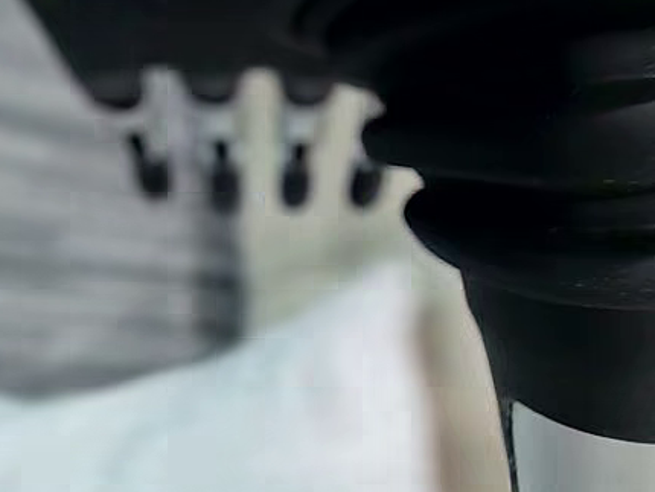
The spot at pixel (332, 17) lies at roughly 8.2cm from the camera.
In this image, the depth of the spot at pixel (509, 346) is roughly 10.3cm.
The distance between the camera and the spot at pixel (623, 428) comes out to 9.5cm.
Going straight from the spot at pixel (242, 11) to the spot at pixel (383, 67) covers 5.3cm.
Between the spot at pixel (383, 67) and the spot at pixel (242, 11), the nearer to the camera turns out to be the spot at pixel (383, 67).
